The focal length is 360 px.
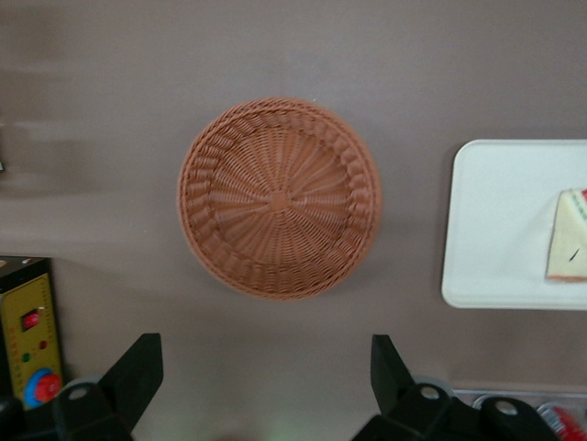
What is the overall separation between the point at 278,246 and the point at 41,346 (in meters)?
0.428

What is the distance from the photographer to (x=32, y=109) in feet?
1.814

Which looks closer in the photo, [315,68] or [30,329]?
[315,68]

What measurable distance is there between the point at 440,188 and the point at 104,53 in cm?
54.9

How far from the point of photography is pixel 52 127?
21.94 inches

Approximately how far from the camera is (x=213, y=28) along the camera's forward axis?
51.5 cm

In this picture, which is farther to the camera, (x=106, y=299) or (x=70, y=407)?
(x=106, y=299)

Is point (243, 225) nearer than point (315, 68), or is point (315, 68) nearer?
point (315, 68)

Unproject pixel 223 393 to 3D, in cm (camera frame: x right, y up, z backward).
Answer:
(-13.3, -30.7, -64.8)

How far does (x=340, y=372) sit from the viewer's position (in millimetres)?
626

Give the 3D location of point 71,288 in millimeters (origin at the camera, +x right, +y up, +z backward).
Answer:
(-391, -111, -617)

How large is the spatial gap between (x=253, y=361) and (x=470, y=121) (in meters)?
0.527

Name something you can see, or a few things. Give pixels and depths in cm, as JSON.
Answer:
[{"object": "basket", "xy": [279, 197], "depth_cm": 54.9}]

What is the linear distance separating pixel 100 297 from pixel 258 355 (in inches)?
11.56

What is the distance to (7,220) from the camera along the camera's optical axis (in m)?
0.595

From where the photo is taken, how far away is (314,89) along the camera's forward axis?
0.526 metres

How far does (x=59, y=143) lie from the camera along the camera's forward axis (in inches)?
22.14

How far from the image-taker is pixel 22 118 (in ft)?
1.826
